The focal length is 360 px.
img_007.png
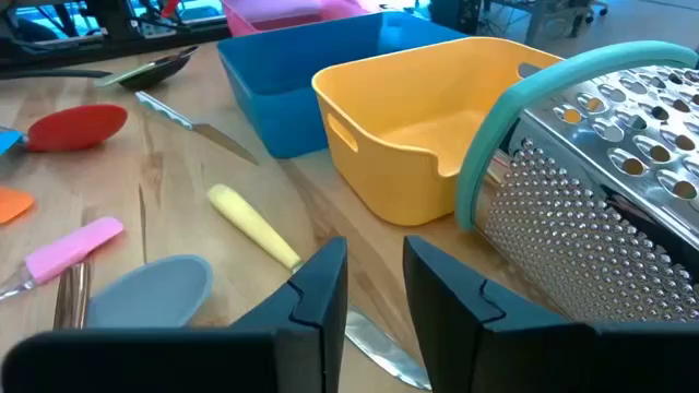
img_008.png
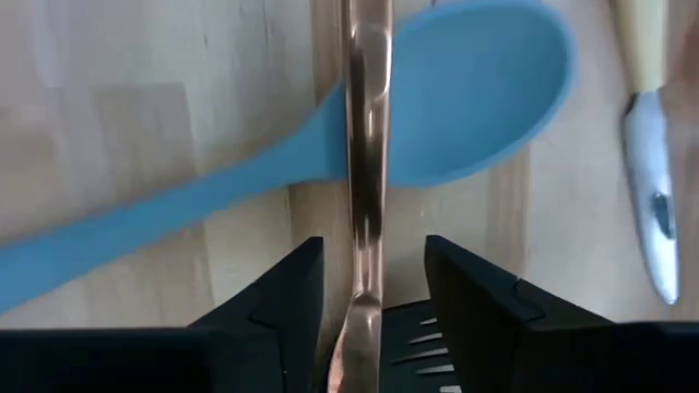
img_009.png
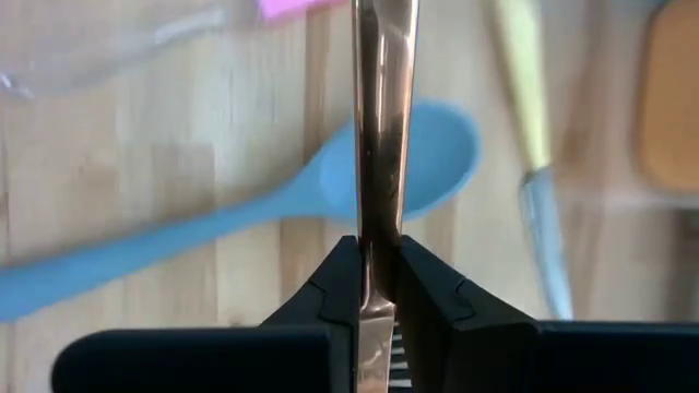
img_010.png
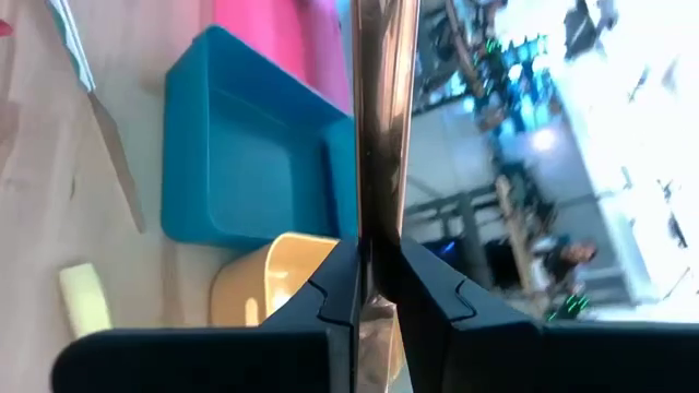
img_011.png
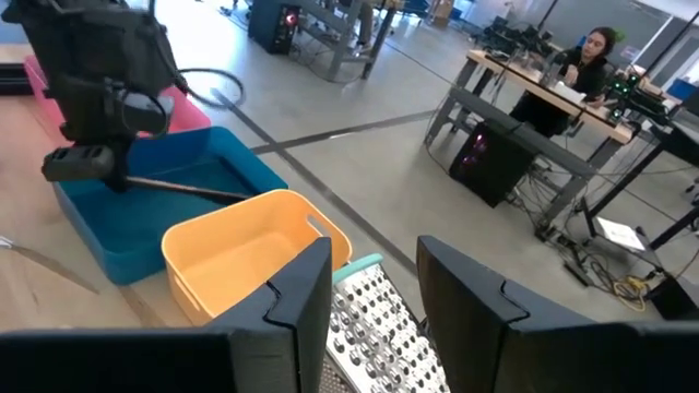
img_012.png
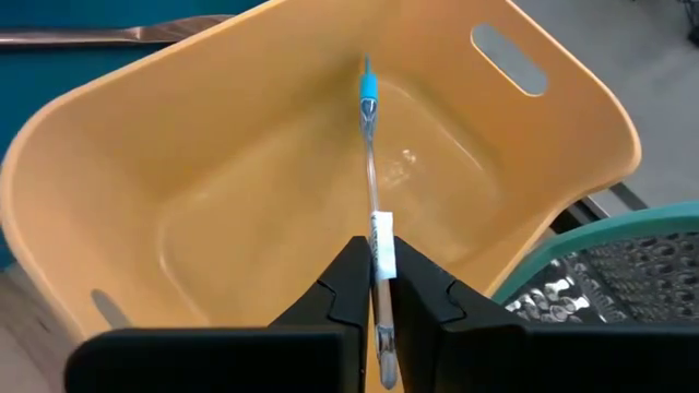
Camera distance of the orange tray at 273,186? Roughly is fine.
roughly 19cm
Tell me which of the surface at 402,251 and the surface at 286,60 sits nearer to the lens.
the surface at 402,251
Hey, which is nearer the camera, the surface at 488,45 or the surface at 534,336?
the surface at 534,336
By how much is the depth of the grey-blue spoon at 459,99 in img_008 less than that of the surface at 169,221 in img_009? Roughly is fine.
5cm
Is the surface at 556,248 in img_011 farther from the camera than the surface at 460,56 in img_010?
no
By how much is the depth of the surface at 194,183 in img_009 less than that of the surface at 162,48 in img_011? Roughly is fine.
18cm
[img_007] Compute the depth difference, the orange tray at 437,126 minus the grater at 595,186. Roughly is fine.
roughly 21cm
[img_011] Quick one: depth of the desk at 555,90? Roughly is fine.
roughly 242cm
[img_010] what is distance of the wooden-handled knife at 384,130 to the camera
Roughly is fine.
roughly 9cm
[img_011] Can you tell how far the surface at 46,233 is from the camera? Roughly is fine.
roughly 42cm
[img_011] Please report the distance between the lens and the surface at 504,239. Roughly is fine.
roughly 237cm
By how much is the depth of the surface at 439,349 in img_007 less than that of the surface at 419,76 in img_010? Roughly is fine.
313cm
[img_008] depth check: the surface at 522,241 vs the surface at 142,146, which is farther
the surface at 522,241
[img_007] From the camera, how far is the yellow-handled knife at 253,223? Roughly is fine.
roughly 26cm
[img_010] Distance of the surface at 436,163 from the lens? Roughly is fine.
roughly 361cm
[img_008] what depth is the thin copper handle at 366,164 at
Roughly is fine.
roughly 11cm
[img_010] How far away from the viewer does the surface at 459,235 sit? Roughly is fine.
roughly 277cm
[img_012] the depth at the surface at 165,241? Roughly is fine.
roughly 17cm
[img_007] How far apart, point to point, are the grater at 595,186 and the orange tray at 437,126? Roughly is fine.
roughly 22cm
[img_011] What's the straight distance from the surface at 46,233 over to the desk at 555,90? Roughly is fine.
roughly 278cm
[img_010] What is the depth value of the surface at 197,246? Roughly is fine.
roughly 31cm
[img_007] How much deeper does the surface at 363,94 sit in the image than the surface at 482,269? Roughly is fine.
roughly 9cm
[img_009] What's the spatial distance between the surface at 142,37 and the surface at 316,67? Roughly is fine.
roughly 8cm
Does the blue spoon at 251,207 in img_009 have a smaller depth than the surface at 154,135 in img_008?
no
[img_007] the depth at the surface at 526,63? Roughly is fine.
roughly 32cm
